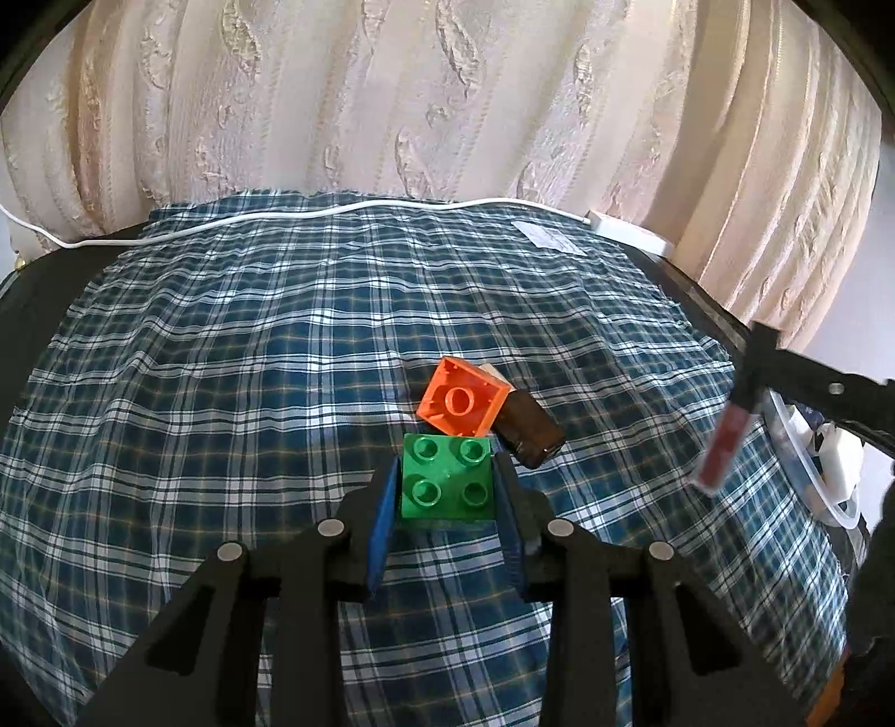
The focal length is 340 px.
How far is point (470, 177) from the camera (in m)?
0.399
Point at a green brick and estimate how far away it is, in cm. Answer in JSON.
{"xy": [448, 476], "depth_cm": 11.0}
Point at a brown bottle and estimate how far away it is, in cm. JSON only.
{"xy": [528, 433], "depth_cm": 15.5}
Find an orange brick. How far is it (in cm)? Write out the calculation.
Location: (462, 403)
Edge pixels: (430, 379), (497, 417)
Size in pixels = sqrt((497 - 430)**2 + (417 - 379)**2) = 77 px
Physical size ~ 3.5 cm
Depth = focal length * physical size / size in pixels = 340 * 3.5 / 77 = 15.5 cm
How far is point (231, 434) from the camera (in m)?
0.140
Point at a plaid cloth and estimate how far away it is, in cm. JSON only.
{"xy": [224, 391], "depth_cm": 15.5}
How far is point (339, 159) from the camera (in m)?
0.341
